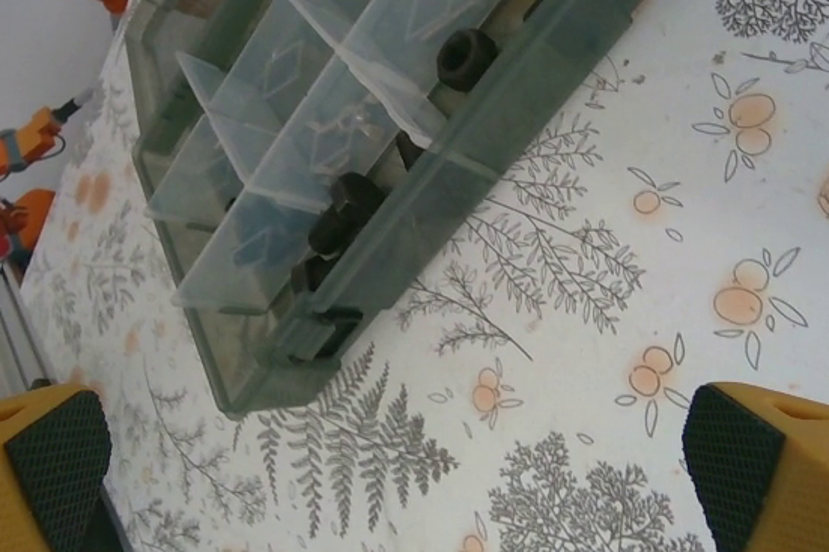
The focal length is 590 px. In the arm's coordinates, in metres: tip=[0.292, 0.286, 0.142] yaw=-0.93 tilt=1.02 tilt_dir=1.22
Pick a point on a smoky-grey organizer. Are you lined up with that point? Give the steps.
Smoky-grey organizer: at (330, 112)
Where the gripper would land if lowered straight down: (670, 405)
Gap right in the image ≈ -0.105 m
Gap up in the image ≈ 0.120 m
Image right, in the arm's axes = (cos(yaw), sin(yaw)) = (cos(-0.93), sin(-0.93)) = (0.598, -0.802)
Image up, in the arm's axes = (-sin(yaw), cos(yaw)) = (0.802, 0.598)
Move = gap right × image right + gap up × image up = -0.105 × (0.598, -0.802) + 0.120 × (0.802, 0.598) = (0.033, 0.156) m
Target = tip + move = (0.292, 0.286) + (0.033, 0.156) = (0.325, 0.442) m
Length of the move = √(0.033² + 0.156²) = 0.159 m
Lined up (within 0.02 m)? 0.159 ≥ 0.02, so no
